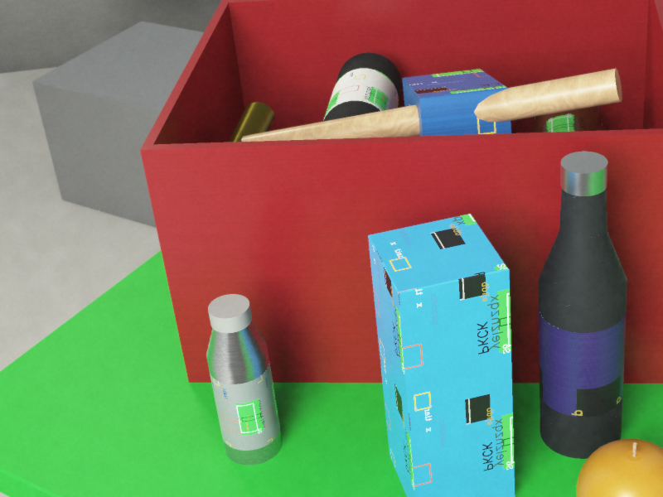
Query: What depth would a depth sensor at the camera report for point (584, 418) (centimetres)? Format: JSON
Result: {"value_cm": 85.8}
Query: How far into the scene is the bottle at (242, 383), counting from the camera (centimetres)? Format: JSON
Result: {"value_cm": 86.7}
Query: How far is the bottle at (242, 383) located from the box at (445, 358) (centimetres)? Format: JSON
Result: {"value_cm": 17.0}
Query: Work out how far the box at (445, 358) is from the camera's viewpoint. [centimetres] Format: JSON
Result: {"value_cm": 77.1}
